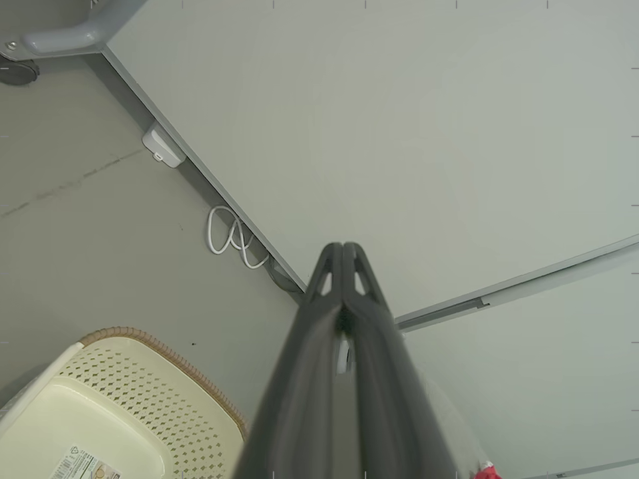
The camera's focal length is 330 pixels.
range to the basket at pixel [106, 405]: 18.6 inches
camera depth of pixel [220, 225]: 33.4 inches
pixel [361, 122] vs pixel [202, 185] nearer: Pixel [361, 122]
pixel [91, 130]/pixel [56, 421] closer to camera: Pixel [56, 421]
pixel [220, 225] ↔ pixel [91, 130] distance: 12.9 inches
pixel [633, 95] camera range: 21.1 inches
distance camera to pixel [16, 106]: 21.3 inches
